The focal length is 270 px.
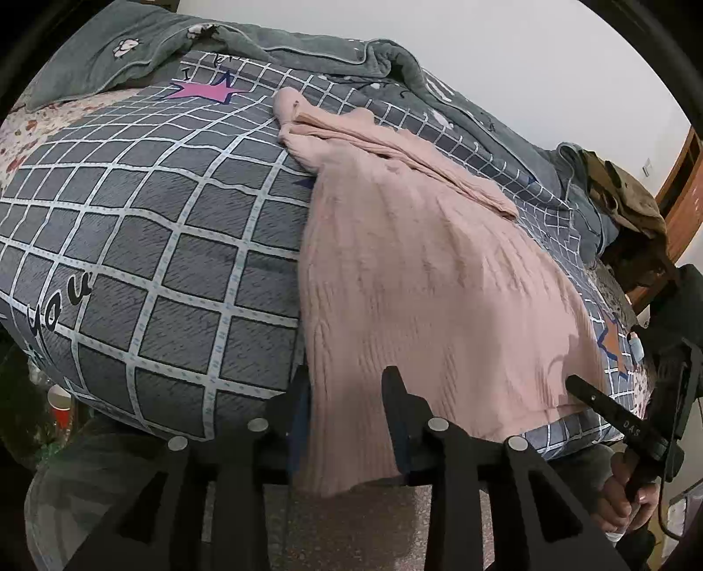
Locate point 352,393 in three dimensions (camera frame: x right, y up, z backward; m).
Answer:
(0.003, -0.040, -0.118)

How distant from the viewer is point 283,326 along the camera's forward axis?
0.14m

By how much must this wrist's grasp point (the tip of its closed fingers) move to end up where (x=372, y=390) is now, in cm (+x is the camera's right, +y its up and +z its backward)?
(1.2, -0.5, 0.9)

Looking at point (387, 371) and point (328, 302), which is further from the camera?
point (328, 302)

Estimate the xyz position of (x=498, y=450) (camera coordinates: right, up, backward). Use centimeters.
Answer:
(4.7, -4.5, -6.5)

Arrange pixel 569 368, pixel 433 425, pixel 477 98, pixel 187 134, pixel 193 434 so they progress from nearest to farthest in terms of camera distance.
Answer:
pixel 433 425 < pixel 193 434 < pixel 187 134 < pixel 569 368 < pixel 477 98

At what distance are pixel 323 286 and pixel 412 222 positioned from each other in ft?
0.28

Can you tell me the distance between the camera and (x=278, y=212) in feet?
0.51

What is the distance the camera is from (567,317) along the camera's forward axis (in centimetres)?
21.6

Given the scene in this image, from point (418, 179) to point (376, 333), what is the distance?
0.572ft

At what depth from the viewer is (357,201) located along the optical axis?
0.17m

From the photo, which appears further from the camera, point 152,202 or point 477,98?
point 477,98

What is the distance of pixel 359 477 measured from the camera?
0.10 m

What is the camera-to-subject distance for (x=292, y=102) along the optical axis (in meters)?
0.25

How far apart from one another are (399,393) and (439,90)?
2.504ft

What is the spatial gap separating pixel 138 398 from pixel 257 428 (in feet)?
0.25

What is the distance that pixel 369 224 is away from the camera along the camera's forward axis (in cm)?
15.9

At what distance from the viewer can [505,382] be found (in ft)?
0.49

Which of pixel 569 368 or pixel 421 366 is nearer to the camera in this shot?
pixel 421 366

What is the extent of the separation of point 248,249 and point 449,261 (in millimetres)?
128

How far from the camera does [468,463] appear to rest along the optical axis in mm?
58

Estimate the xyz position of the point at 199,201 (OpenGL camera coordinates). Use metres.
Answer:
(-0.089, 0.063, -0.138)

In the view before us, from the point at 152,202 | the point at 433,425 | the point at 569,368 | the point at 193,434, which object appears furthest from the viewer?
the point at 569,368

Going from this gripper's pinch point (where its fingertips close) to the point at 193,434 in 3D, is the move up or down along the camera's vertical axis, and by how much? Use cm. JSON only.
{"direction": "down", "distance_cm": 2.6}

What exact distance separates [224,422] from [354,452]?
0.06 metres

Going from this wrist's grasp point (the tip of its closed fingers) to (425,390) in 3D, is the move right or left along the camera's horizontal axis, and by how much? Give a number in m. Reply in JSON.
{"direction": "right", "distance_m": 0.041}

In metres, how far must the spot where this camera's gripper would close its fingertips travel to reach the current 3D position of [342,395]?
0.02
